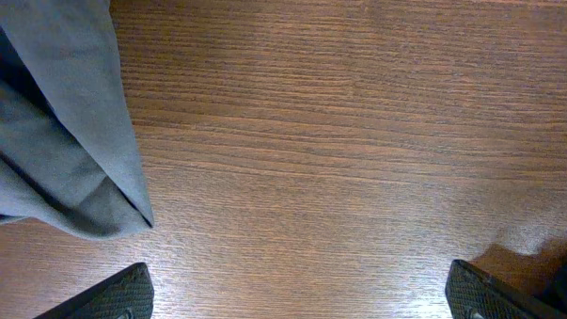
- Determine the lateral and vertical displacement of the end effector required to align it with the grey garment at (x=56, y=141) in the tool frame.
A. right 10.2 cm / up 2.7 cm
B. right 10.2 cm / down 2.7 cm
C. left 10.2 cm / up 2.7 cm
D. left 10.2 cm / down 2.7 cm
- C.
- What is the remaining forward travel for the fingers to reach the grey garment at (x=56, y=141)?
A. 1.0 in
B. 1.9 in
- B.
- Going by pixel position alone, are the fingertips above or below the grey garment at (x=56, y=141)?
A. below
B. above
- A.
